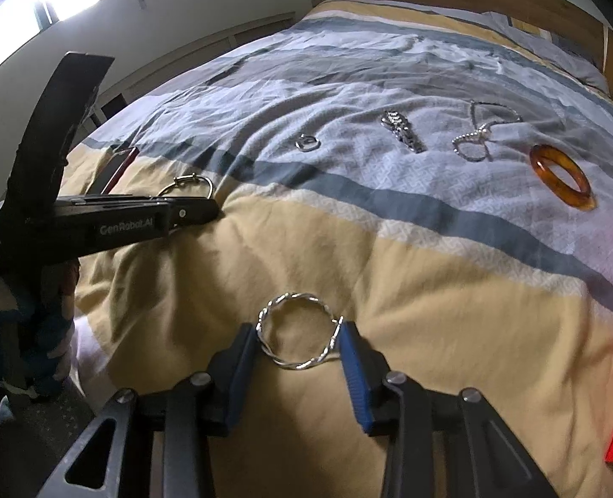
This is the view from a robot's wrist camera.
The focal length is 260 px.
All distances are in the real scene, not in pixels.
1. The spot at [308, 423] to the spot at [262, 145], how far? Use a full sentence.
As the crow flies, the spot at [308, 423] to the spot at [262, 145] is 0.210 metres.
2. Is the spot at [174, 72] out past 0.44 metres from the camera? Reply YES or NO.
YES
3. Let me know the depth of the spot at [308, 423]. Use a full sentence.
The camera is separated from the spot at [308, 423] by 0.082 metres.
